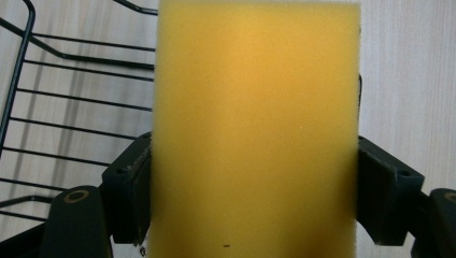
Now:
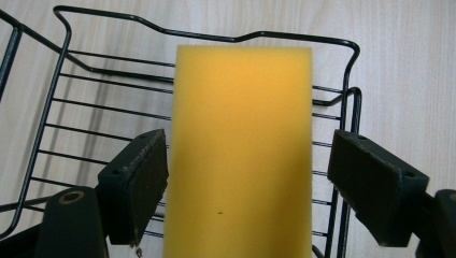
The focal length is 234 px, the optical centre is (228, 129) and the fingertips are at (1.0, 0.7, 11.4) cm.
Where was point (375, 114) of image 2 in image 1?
[373, 112]
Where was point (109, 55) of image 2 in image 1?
[83, 39]
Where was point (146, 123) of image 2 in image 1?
[127, 115]
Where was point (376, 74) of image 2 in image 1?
[376, 68]
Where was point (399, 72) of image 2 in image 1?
[398, 67]
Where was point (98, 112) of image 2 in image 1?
[73, 104]
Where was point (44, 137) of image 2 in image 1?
[11, 132]
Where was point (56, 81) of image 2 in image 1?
[20, 68]
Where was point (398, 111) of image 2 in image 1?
[396, 110]
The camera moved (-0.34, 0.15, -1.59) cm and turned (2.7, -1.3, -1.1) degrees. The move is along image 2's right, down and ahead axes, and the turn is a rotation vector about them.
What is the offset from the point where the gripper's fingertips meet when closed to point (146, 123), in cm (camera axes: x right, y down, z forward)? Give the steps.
Match in image 1: (127, 115)
Lens distortion: small, but the shift is too small to rely on once the turn is undone
Depth: about 18.5 cm
Right of the camera = (x - centre x) * depth / focal length = (146 - 228) * 18.5 / 234 = -6.5 cm
Down from the camera = (y - centre y) * depth / focal length = (123 - 129) * 18.5 / 234 = -0.5 cm
Offset = (right, down, depth) - fingertips = (-6.5, -0.5, 18.5) - (1.0, 0.7, 11.4) = (-7.5, -1.2, 7.1) cm
Between the fingers? no
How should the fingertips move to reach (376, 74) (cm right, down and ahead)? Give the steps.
Match in image 1: (376, 68)
Lens distortion: small
With the camera's turn undone = (376, 68) rotated by (-2.7, 1.3, 1.1) degrees = (383, 82)
Shift in y = 82 - 74 = 8 px, too small to triangulate
Depth: about 18.4 cm
Right of the camera: about 11.8 cm
Down from the camera: about -4.3 cm
Offset = (right, down, depth) - fingertips = (11.8, -4.3, 18.4) - (1.0, 0.7, 11.4) = (10.8, -5.0, 7.0) cm
Between the fingers? no
